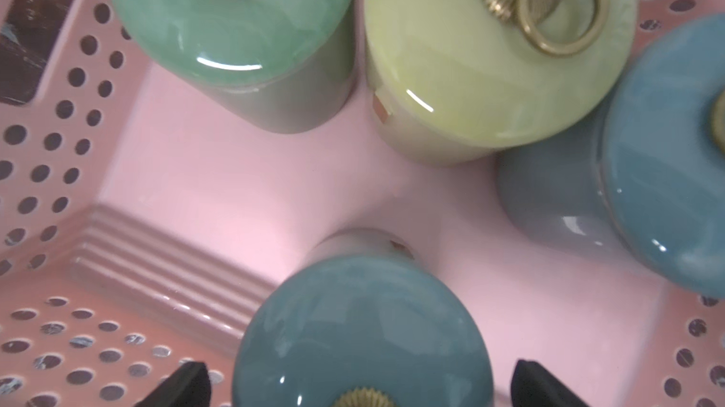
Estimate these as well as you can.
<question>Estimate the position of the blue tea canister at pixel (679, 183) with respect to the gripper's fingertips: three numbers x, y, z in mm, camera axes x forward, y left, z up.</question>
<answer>[-7, -88, 53]</answer>
